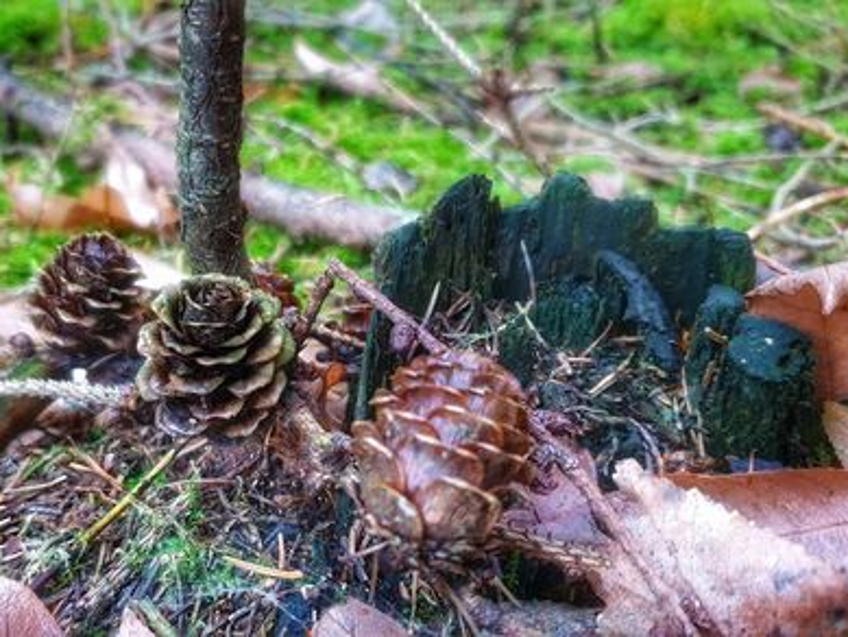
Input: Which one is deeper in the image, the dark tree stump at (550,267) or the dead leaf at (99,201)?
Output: the dead leaf
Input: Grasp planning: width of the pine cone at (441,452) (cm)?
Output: 3 cm
